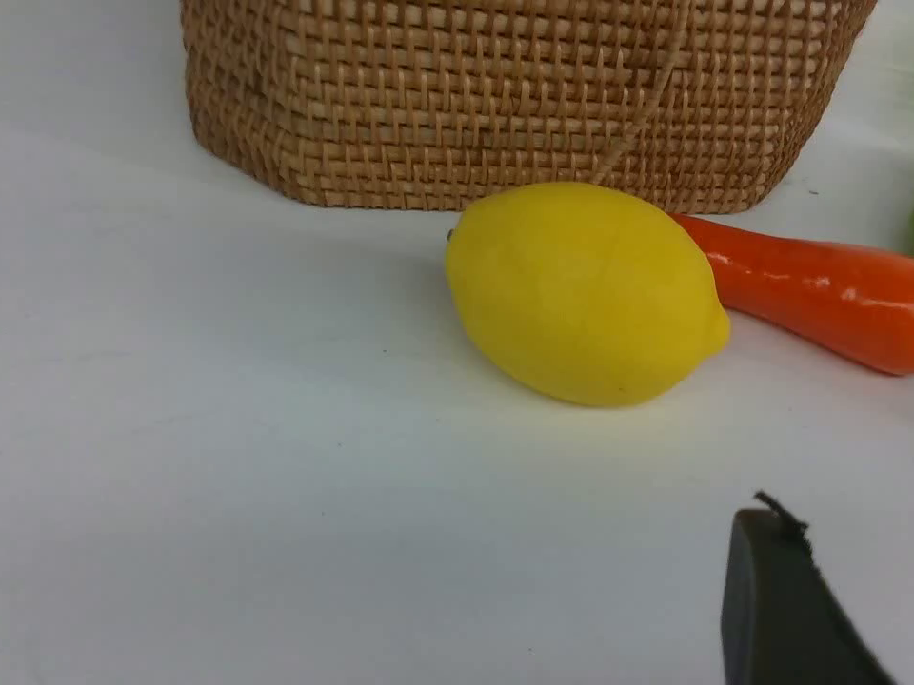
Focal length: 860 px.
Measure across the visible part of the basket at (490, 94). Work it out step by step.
Actual span: about 24.7 cm
Edge pixels: (188, 108), (825, 108)
Span in pixels = 825 - 188 = 637 px
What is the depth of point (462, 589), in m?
0.224
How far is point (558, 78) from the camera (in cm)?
29.2
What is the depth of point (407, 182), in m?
0.318
